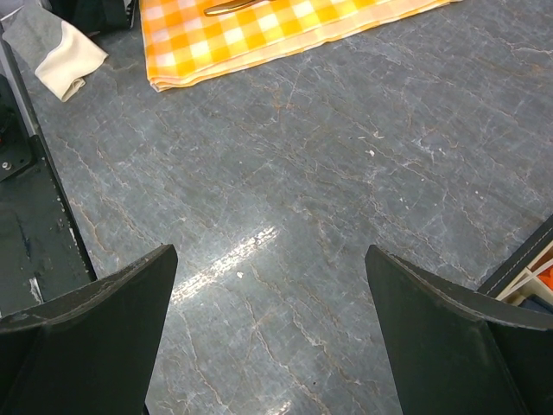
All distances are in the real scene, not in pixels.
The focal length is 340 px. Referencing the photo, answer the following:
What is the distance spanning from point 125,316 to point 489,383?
0.094 m

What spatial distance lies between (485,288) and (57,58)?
0.636m

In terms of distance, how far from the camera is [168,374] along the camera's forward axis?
13.73 inches

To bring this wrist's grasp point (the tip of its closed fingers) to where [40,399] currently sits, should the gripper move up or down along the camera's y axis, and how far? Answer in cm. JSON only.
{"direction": "down", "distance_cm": 1.7}

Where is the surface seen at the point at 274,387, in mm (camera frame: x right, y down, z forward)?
(-1, 175, 328)

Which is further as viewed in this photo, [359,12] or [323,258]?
[359,12]

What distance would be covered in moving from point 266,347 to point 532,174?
33.1cm

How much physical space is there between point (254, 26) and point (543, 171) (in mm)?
402

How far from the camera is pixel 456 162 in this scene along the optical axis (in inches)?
14.52

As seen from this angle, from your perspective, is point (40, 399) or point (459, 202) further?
point (459, 202)

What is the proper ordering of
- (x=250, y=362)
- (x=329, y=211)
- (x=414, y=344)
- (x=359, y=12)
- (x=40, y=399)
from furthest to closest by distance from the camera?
1. (x=359, y=12)
2. (x=329, y=211)
3. (x=250, y=362)
4. (x=414, y=344)
5. (x=40, y=399)

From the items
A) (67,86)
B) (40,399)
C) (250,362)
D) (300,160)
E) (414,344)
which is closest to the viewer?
(40,399)

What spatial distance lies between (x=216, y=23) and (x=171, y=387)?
480 millimetres

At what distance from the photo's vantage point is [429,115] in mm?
393

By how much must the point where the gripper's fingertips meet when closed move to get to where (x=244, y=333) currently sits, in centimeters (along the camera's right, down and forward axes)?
(-2.9, 10.9, 20.0)

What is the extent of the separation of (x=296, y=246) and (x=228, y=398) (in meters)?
0.166

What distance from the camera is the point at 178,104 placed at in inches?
18.22

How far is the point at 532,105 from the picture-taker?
37.5 cm

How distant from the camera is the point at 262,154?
1.359 feet

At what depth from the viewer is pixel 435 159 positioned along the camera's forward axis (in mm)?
374

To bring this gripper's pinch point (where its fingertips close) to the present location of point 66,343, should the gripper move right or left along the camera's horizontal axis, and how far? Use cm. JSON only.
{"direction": "left", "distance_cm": 4.3}

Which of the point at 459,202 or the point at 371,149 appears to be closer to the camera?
the point at 459,202

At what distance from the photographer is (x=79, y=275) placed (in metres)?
0.403

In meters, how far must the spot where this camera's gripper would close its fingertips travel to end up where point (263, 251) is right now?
0.227

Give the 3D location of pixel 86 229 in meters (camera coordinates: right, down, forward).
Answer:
(-0.237, 0.027, 0.423)

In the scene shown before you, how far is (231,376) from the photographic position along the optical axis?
0.338 meters

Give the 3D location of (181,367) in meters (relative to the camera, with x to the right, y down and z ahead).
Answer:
(-0.097, 0.166, 0.349)
